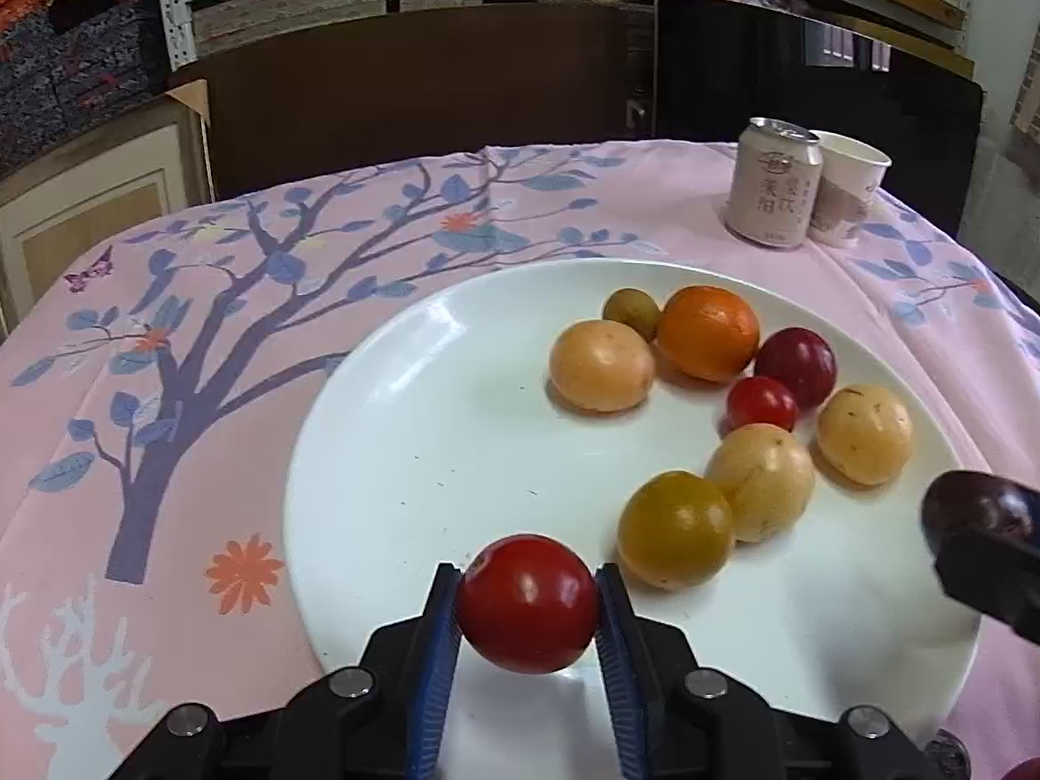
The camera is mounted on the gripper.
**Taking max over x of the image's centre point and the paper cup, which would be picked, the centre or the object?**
The object

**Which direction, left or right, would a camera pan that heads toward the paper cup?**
Right

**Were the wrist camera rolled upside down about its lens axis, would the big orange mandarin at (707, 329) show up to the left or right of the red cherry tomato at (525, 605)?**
Left

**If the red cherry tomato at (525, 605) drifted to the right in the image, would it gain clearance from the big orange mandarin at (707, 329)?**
No

